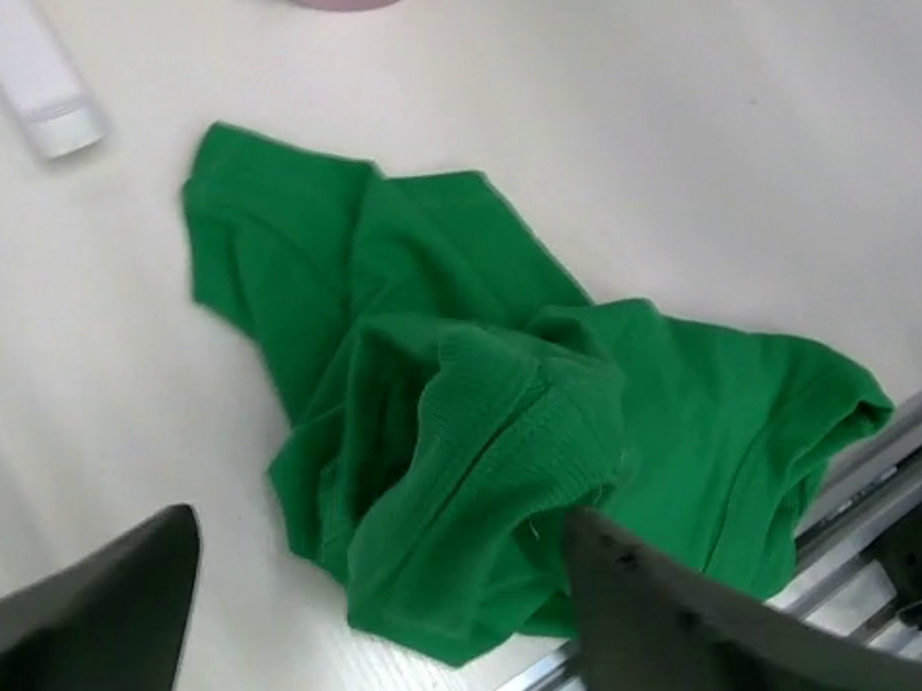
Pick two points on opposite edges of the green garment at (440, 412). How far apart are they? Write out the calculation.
Physical size ≈ 30.7 cm
Opposite edges: (194, 289), (783, 583)
Size in pixels = sqrt((783 - 194)^2 + (583 - 289)^2) = 658 px
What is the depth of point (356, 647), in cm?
32.3
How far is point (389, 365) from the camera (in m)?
0.28
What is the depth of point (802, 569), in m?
0.38
